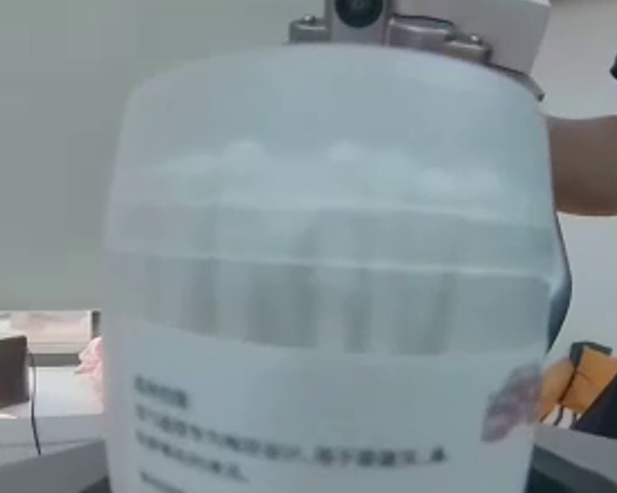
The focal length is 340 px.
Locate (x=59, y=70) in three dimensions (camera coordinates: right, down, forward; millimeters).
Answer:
(-786, -533, 883)

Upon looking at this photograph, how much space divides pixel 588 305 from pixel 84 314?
2401 mm

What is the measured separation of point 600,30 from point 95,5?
2.661 meters

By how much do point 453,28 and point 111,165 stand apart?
3.859 ft

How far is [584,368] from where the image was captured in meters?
1.330

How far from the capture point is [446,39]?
0.347 feet

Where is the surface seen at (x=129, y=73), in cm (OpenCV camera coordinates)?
(-60.1, -56.3, 100.4)

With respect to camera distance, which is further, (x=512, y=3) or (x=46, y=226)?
(x=46, y=226)

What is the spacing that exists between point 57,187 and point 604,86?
8.953 ft

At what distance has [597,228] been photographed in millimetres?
1504

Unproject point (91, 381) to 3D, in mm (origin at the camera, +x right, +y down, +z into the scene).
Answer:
(-731, 447, 1020)

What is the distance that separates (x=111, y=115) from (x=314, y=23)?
1.146 meters

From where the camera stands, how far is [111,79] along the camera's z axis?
0.978 meters

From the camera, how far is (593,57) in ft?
4.974

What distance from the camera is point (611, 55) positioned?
4.708 ft

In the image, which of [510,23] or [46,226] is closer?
[510,23]

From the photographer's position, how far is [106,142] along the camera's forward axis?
1016 mm

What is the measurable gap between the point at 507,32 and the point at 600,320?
2107mm

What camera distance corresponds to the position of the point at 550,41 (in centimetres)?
170.0

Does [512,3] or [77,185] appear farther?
[77,185]

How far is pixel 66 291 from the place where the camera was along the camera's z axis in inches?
40.10
